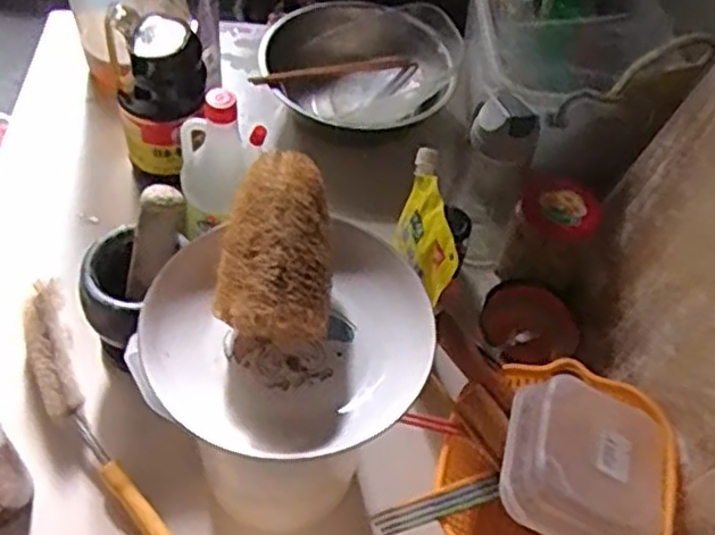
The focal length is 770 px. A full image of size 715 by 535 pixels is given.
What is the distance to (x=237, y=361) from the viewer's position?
53.3cm

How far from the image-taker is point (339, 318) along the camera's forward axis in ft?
1.812

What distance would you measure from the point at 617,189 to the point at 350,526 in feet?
1.439

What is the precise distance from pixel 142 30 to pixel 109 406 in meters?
0.381

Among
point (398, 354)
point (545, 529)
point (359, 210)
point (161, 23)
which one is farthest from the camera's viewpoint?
point (359, 210)

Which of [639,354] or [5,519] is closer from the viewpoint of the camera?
[5,519]

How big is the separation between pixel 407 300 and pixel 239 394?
13.6cm

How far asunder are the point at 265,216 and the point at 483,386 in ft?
0.966

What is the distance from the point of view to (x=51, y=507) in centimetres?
67.9

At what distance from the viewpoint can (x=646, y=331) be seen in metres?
0.732

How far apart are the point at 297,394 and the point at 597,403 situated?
0.893ft

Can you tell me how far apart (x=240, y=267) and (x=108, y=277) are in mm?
277

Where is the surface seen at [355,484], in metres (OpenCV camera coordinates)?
(-0.002, 0.196, 0.691)

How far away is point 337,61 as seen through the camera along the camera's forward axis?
3.334 ft

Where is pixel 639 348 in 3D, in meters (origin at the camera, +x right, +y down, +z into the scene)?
(0.272, 0.078, 0.737)

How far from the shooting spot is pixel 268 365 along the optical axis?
1.750ft

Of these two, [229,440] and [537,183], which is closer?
[229,440]

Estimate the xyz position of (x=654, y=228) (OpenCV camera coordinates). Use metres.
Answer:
(0.289, -0.038, 0.743)

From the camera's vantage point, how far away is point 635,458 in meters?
0.637

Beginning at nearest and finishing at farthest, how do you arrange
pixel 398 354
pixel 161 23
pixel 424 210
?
pixel 398 354, pixel 424 210, pixel 161 23

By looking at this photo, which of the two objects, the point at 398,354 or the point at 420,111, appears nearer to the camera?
the point at 398,354

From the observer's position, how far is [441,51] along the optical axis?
3.313ft

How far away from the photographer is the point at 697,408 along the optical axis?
631 mm
